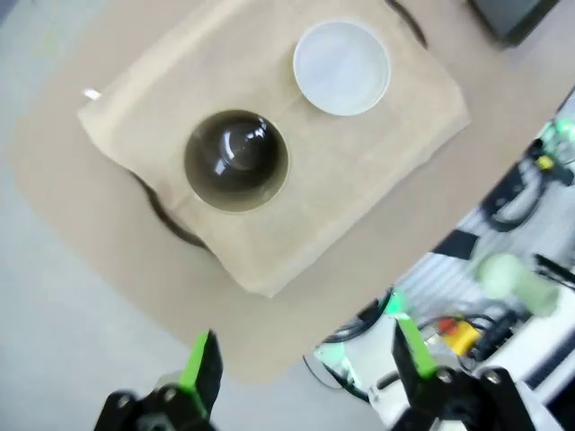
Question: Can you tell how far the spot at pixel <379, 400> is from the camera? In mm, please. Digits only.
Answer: 485

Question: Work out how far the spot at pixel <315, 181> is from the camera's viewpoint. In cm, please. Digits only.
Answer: 41.7

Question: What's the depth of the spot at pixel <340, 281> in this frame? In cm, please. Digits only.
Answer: 48.2

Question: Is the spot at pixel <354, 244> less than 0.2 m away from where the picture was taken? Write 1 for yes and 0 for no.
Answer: 0

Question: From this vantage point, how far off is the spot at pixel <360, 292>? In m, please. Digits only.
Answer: 0.493

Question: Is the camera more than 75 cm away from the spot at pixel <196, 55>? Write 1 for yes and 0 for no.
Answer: 0

